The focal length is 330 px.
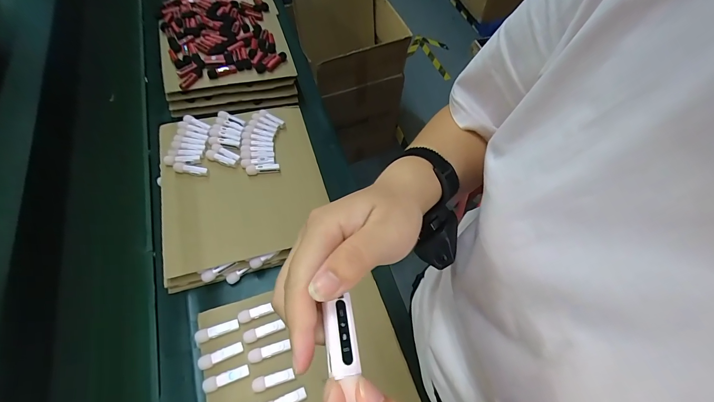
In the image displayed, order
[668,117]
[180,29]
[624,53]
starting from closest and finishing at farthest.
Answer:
1. [668,117]
2. [624,53]
3. [180,29]

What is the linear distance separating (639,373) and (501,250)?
0.310ft

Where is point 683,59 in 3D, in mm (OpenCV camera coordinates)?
(155, -67, 159)

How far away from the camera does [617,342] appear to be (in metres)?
0.17

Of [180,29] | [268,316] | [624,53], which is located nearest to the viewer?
[624,53]

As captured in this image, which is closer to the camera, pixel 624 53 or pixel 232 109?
pixel 624 53

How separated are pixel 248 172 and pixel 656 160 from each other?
24.25 inches

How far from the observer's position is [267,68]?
79.4 cm

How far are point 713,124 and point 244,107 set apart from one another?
825 millimetres

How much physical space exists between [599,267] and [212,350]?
1.709 feet

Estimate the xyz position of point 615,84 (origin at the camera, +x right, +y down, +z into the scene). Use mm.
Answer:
(143, -65, 186)

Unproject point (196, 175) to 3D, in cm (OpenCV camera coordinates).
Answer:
(-31.0, -5.0, 64.3)

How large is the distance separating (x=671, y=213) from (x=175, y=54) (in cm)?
90.8

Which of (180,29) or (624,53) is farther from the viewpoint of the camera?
(180,29)

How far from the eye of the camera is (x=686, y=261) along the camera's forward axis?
0.15m

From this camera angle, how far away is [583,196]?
192 millimetres

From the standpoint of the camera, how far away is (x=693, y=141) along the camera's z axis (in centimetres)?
15.2

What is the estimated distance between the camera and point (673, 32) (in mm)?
164

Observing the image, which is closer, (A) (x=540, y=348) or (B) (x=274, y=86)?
(A) (x=540, y=348)

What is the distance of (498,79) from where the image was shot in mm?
291

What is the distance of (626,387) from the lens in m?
0.17

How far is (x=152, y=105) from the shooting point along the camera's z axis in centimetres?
80.2

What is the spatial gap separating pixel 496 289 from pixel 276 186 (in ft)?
1.69
